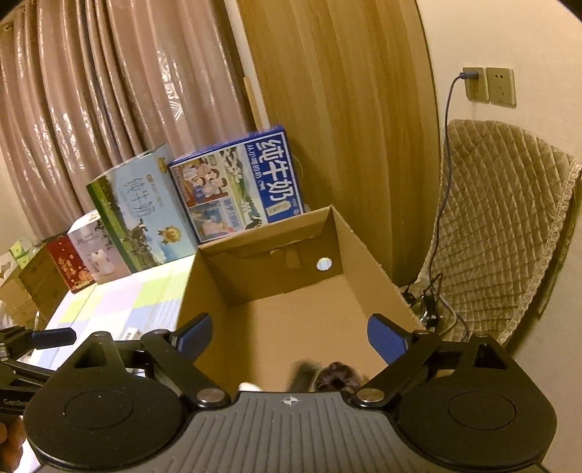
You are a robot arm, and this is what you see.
The range from the camera to pixel (x=345, y=197) is 0.763 m.
Pixel (x=226, y=99) and pixel (x=262, y=324) differ in depth, and the closer of them is pixel (x=262, y=324).
Of pixel (x=80, y=108) and pixel (x=499, y=133), the one sitting further away is pixel (x=80, y=108).
Comparing how far pixel (x=294, y=237) and pixel (x=231, y=185) are from the camera, the farther is pixel (x=231, y=185).
The distance separating pixel (x=80, y=108) and pixel (x=294, y=237) is roughly 1.623 m.
